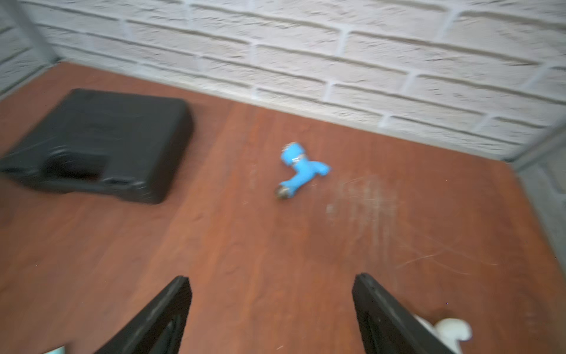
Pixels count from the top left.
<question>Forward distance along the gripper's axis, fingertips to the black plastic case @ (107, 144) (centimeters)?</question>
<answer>22.5</answer>
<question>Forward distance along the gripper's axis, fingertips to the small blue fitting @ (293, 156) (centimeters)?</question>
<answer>27.8</answer>
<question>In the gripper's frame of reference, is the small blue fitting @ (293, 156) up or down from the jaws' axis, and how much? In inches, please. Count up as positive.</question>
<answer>-1.9</answer>
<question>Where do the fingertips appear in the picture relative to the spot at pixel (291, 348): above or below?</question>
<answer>Above.</answer>
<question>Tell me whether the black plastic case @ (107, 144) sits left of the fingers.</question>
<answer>Yes.</answer>
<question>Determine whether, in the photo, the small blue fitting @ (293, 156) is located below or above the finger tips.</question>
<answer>Above.</answer>
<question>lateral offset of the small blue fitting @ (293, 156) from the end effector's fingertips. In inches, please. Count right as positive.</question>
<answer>+1.3</answer>
